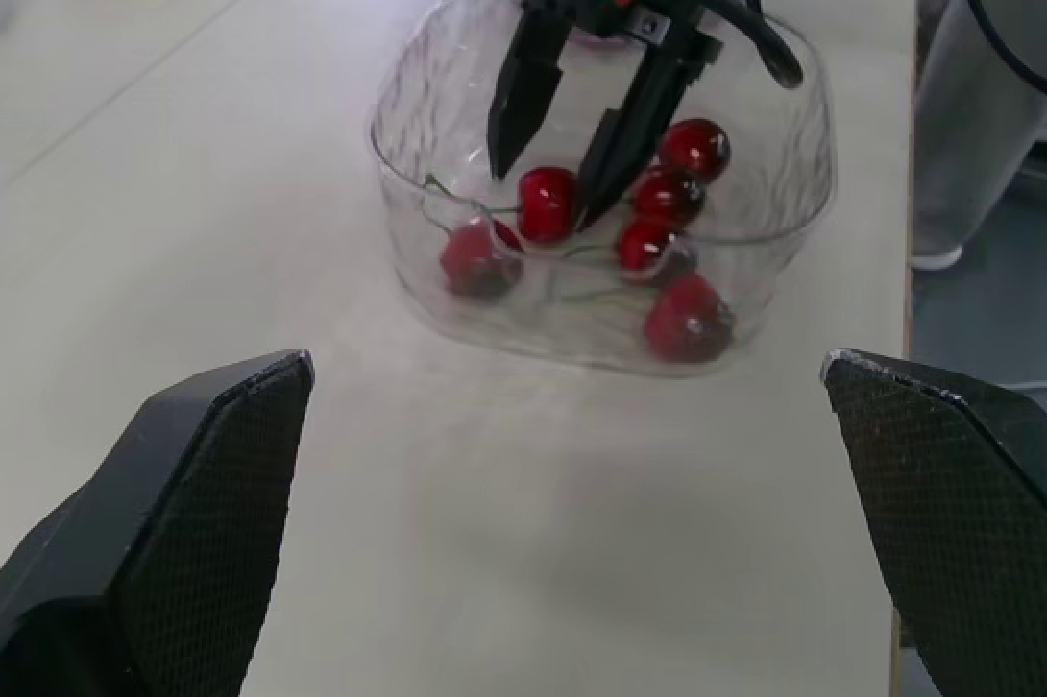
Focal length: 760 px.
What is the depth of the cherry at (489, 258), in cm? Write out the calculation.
Physical span: about 3.1 cm
Edges: (440, 258), (519, 258)
Span in pixels = 519 - 440 = 79 px
Depth = focal length * physical span / span in pixels = 760 * 3.1 / 79 = 29.8 cm
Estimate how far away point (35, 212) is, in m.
0.330
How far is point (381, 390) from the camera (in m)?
0.271
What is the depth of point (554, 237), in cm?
30.7
